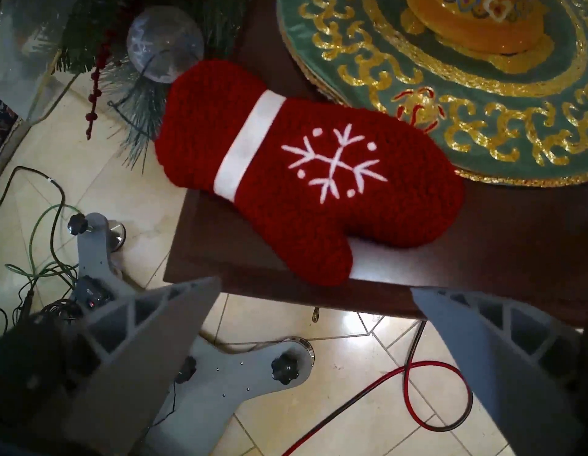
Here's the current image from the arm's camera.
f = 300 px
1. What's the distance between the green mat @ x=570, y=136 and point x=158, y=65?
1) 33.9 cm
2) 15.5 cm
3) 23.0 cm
1) 33.9 cm
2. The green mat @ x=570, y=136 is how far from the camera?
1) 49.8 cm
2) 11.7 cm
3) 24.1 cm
2) 11.7 cm
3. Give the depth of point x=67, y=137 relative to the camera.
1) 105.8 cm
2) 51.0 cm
1) 105.8 cm
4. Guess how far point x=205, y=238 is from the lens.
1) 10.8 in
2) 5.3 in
2) 5.3 in
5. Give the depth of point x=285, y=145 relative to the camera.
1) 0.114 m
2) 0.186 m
1) 0.114 m
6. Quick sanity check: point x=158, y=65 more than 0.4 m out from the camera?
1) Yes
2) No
2) No
